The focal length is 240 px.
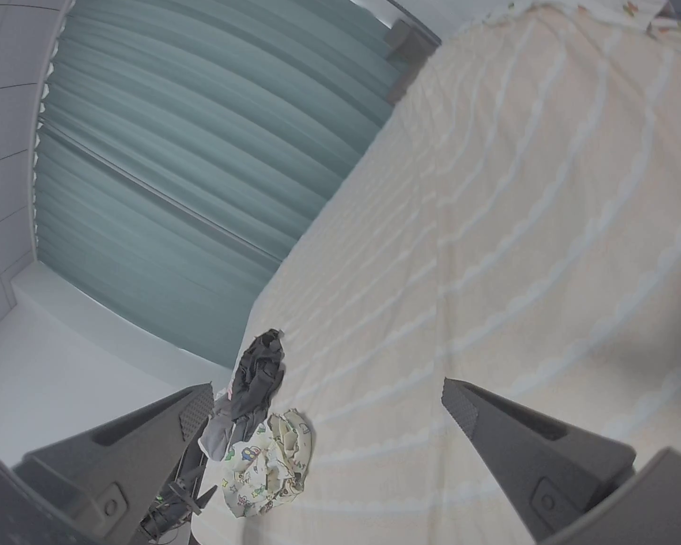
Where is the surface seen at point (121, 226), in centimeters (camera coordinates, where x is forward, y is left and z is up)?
(151.4, 177.3, 36.6)

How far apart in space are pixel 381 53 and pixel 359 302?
1502 millimetres

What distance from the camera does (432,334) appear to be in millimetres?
320

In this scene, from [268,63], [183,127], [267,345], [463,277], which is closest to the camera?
[463,277]

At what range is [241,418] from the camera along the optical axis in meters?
0.610

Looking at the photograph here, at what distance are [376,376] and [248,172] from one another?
1.504 m

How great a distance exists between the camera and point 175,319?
6.825 ft

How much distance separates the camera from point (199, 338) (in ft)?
7.405

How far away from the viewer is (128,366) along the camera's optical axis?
183.1 centimetres

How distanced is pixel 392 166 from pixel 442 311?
1.865 feet

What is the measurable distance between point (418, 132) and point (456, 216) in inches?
15.24

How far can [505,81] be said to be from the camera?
27.0cm

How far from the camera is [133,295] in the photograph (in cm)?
188.6

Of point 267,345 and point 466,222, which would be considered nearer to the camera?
point 466,222

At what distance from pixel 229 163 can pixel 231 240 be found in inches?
22.21

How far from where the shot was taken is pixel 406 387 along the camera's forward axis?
0.311m

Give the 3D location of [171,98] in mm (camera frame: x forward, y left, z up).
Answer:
(1103, 1043, 1087)

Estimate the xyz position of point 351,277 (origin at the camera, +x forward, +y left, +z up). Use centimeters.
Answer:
(61.6, -2.7, -1.4)

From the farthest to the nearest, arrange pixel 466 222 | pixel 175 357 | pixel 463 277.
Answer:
1. pixel 175 357
2. pixel 466 222
3. pixel 463 277

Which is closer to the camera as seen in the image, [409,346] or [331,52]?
[409,346]

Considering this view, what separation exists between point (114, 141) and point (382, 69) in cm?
187.7

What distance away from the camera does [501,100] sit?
11.27 inches

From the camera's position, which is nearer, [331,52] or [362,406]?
[362,406]
